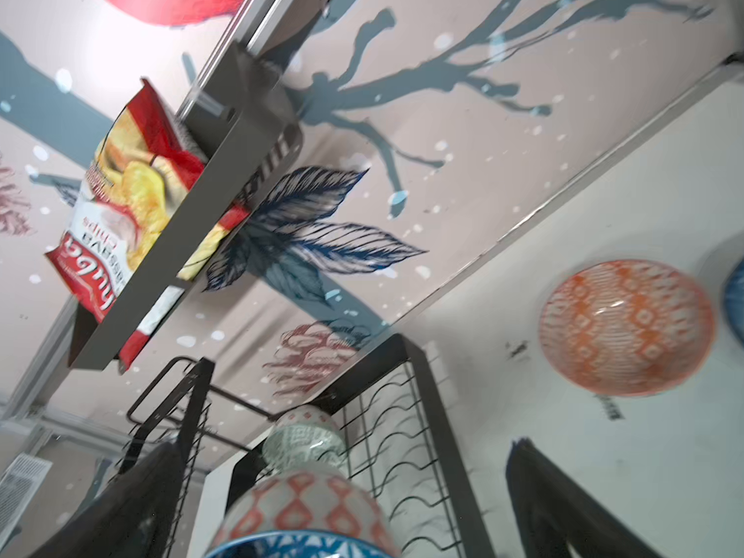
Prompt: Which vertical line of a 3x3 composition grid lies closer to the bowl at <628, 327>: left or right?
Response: right

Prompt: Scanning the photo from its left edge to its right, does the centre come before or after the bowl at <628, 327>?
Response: before

